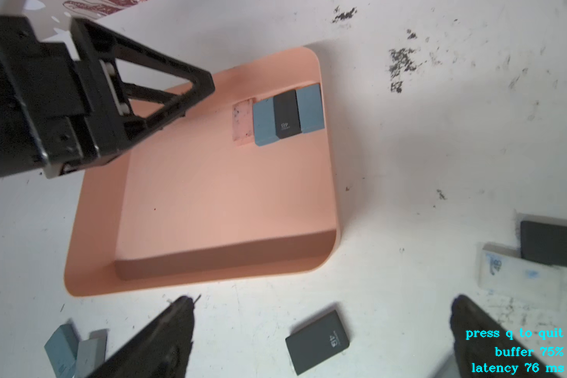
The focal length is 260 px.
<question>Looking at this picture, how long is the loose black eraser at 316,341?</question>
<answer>About 1.9 inches.</answer>
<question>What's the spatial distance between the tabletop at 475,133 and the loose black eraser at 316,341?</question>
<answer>About 7.9 inches.</answer>
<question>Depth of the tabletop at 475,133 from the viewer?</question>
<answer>About 8.6 inches.</answer>
